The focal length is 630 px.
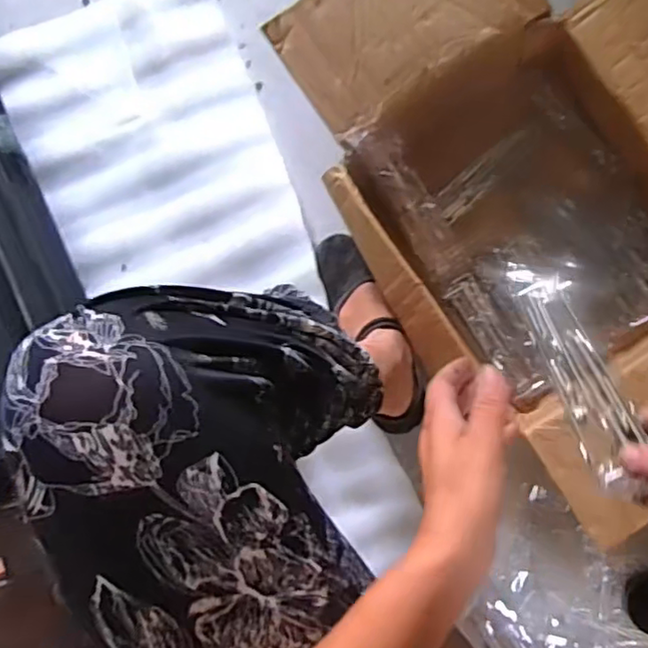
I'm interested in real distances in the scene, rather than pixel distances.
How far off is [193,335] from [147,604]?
14.0 cm

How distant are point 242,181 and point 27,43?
0.312 metres

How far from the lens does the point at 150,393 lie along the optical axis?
1.078 ft

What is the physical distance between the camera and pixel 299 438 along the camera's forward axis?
46.2cm

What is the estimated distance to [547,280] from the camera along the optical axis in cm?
48.0

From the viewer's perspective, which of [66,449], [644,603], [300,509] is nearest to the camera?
[66,449]

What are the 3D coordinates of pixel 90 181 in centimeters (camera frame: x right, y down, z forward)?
(-27.9, -17.8, 86.1)

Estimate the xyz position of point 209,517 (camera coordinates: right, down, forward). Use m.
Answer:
(-0.055, 0.100, 0.338)

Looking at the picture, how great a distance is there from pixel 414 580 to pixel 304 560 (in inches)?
2.66

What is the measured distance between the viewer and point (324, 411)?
1.593 feet

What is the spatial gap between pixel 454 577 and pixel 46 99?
0.811 meters

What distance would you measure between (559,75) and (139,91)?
528 millimetres

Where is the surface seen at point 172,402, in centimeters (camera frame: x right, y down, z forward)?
(-7.1, 4.0, 33.4)

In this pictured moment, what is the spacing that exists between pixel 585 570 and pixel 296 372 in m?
0.516

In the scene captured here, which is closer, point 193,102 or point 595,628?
point 595,628

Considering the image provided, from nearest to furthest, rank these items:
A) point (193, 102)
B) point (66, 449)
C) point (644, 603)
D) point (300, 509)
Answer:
point (66, 449) → point (300, 509) → point (644, 603) → point (193, 102)

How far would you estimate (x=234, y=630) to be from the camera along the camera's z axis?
348 mm

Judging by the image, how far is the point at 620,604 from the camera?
2.267ft

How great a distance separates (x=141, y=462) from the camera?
32.3 centimetres

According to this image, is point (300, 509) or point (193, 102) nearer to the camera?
point (300, 509)

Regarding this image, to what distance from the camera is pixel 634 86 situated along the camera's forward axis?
60.8 cm

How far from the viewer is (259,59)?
2.786 feet

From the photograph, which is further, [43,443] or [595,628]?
[595,628]
